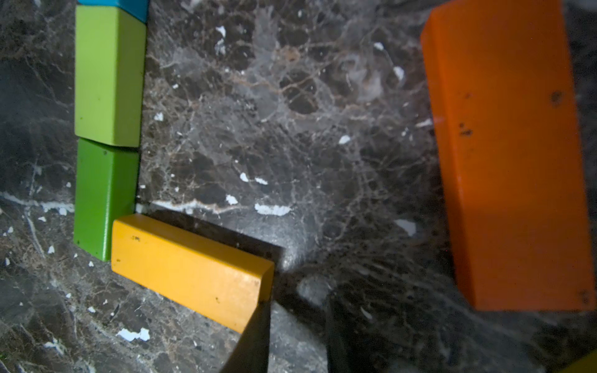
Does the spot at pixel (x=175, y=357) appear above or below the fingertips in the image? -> Below.
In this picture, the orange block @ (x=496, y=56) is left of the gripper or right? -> Right.
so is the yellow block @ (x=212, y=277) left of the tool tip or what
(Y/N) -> Y.
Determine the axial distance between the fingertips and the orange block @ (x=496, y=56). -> Roughly 0.006m.
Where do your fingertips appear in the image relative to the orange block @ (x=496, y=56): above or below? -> Below.
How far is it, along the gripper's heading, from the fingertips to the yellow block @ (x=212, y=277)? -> Roughly 0.007m.
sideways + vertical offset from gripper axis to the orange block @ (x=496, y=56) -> Right by 0.056m, up by 0.093m.
